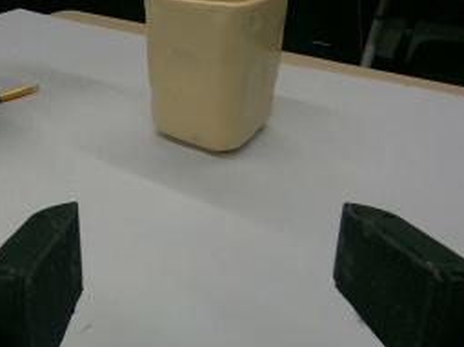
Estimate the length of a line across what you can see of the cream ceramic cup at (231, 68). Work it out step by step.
True size ≈ 9.5 cm
Edges: (150, 68), (277, 68)
Size in pixels = 277 − 150 = 127 px
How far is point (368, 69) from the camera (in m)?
0.496
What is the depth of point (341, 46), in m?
1.926
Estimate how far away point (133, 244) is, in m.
0.239
